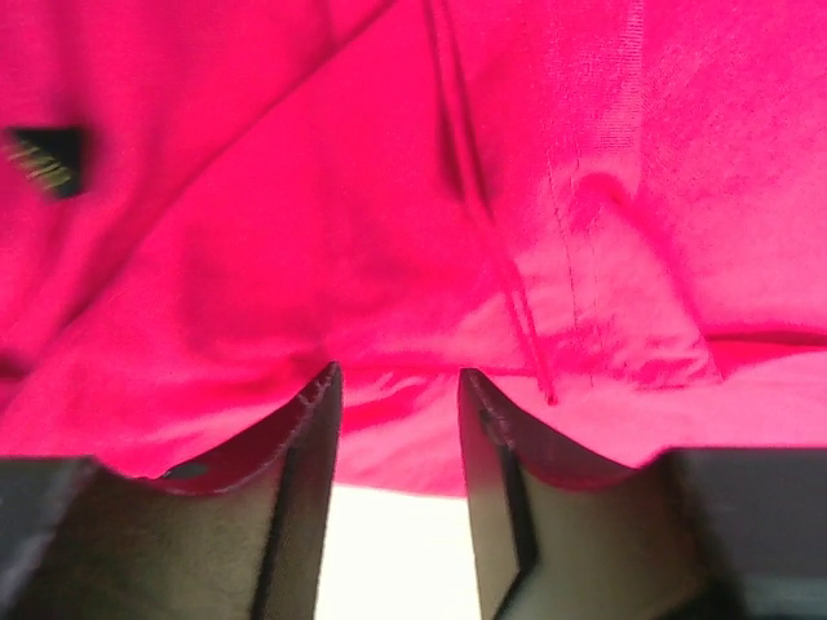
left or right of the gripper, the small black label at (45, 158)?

The side of the gripper that the small black label at (45, 158) is on is the left.

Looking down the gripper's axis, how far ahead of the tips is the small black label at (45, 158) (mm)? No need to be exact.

The approach depth from the fingertips to the small black label at (45, 158) is about 13 millimeters.

